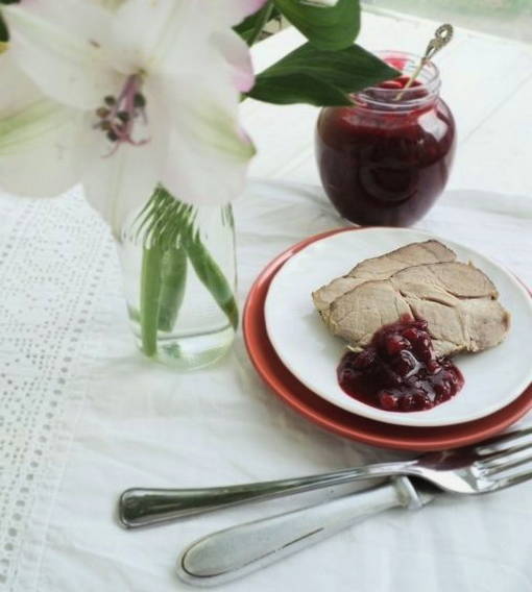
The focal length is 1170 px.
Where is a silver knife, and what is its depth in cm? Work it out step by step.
Position in the image: (289, 533)
Edge pixels: (178, 572), (427, 485)
Apparent size = √((427 − 178)² + (572 − 485)²) = 264 px
Physical size ≈ 11.1 cm
Distance = focal length × physical size ÷ apparent size = 1170 × 11.1 ÷ 264 = 49.2 cm
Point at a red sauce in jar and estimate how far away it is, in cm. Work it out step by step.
Position in the image: (387, 152)
Edge pixels: (345, 217), (437, 75)
Apparent size = √((437 − 345)² + (217 − 75)²) = 169 px
Physical size ≈ 9.3 cm
Distance = focal length × physical size ÷ apparent size = 1170 × 9.3 ÷ 169 = 64.4 cm
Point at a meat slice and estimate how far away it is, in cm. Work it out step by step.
Position in the image: (430, 301)
Edge pixels: (330, 310), (503, 307)
Apparent size = √((503 − 330)² + (310 − 307)²) = 173 px
Physical size ≈ 8.6 cm
Distance = focal length × physical size ÷ apparent size = 1170 × 8.6 ÷ 173 = 58.2 cm
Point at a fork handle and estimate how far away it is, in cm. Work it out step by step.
Position in the image: (226, 496)
Edge pixels: (118, 513), (414, 463)
Apparent size = √((414 − 118)² + (513 − 463)²) = 300 px
Physical size ≈ 13.1 cm
Distance = focal length × physical size ÷ apparent size = 1170 × 13.1 ÷ 300 = 51.1 cm
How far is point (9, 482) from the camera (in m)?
0.525
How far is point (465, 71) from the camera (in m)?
0.849
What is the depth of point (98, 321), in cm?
61.7
